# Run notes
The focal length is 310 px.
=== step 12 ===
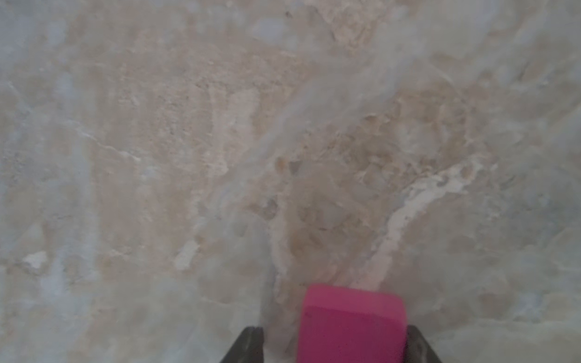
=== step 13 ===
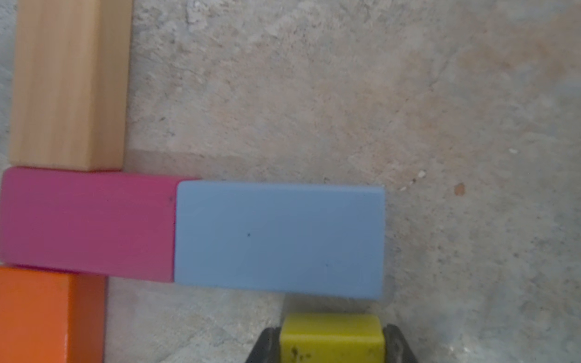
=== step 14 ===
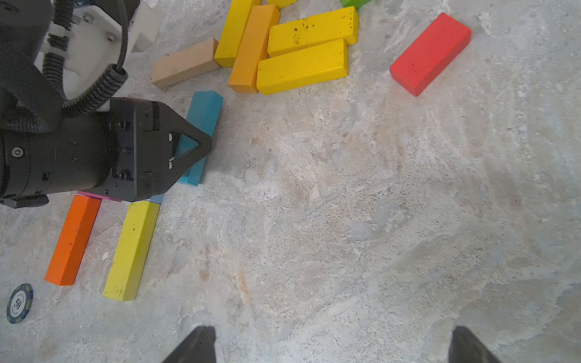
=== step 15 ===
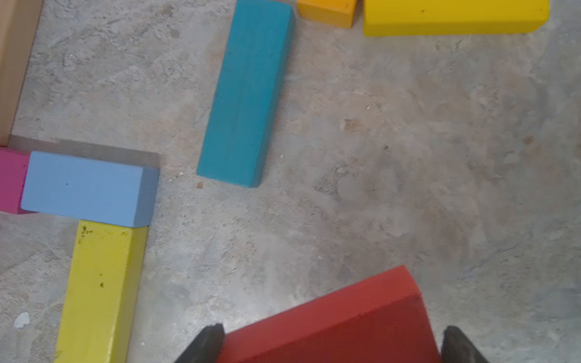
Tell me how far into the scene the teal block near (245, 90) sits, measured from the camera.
6.3 inches

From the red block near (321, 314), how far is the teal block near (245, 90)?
4.3 inches

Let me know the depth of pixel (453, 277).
6.1 inches

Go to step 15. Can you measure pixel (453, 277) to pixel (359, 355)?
3.8 inches

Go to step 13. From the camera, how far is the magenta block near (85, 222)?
4.2 inches

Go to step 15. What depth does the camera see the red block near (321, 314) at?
3.5 inches

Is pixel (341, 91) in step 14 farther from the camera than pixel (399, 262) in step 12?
yes

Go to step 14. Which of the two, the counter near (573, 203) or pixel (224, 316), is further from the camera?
pixel (224, 316)

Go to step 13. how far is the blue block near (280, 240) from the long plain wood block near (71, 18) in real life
3.6 inches

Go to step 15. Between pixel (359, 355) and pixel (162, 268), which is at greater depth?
pixel (162, 268)

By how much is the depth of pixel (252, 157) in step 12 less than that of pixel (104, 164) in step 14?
5.3 inches

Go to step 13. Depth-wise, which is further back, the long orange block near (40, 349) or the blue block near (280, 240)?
the long orange block

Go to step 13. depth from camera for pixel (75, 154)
4.2 inches

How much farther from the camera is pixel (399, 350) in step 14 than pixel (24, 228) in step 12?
3.4 inches

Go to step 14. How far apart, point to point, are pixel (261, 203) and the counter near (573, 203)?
9.1 inches

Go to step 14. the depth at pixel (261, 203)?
11.3 inches

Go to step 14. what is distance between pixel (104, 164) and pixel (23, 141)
1.8 inches

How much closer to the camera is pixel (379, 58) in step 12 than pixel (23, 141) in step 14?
4.3 inches

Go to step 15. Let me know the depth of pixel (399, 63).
6.3 inches

